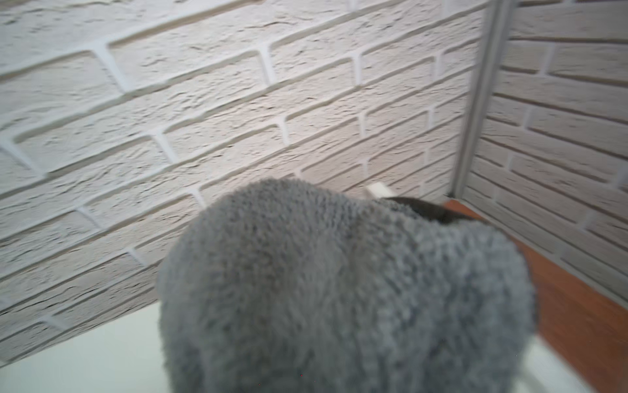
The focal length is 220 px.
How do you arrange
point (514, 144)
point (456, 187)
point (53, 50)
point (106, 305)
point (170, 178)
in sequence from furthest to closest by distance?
1. point (456, 187)
2. point (514, 144)
3. point (106, 305)
4. point (170, 178)
5. point (53, 50)

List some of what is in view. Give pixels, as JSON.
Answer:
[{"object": "cloth", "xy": [340, 289]}]

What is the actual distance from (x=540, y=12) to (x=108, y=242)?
75.9 cm

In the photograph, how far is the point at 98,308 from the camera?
1.310 feet

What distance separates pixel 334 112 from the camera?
377mm

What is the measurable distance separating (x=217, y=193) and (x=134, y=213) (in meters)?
0.120

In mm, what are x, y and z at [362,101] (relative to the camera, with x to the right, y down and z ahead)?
(92, -164, 387)

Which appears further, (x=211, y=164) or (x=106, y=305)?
(x=106, y=305)

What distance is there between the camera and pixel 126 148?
29.9 centimetres

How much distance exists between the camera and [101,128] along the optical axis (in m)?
0.278

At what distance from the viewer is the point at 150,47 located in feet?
0.844

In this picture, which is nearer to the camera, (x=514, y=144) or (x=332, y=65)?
(x=332, y=65)

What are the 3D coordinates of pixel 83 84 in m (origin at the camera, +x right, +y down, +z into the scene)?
(-0.260, -0.126, 0.251)

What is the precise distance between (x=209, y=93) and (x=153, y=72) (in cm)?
6.4

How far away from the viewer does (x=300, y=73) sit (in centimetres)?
32.5

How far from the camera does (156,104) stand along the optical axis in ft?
0.942

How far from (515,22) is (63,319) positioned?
0.919 meters

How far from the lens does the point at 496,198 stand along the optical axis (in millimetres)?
551
